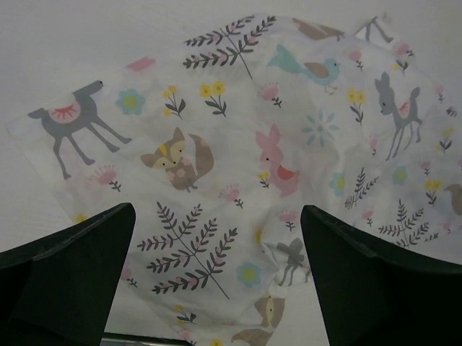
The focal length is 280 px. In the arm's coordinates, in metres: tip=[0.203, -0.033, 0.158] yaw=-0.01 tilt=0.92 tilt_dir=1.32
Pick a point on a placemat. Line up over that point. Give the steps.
Placemat: at (238, 143)
Going straight down, the gripper lands at: (180, 193)
Error right in the picture ≈ 0.061 m
Error up in the picture ≈ 0.053 m
Picture right, in the arm's axes = (cos(yaw), sin(yaw)) = (cos(-0.01), sin(-0.01)) = (1.000, -0.010)
Picture up, in the arm's axes = (-sin(yaw), cos(yaw)) = (0.010, 1.000)
Move = error right × picture right + error up × picture up = 0.061 × (1.000, -0.010) + 0.053 × (0.010, 1.000) = (0.062, 0.052) m
Target = tip + move = (0.203, -0.033) + (0.062, 0.052) = (0.265, 0.019) m
Length of the move = √(0.062² + 0.052²) = 0.081 m
Already lined up (within 0.02 m)? 0.081 ≥ 0.02, so no
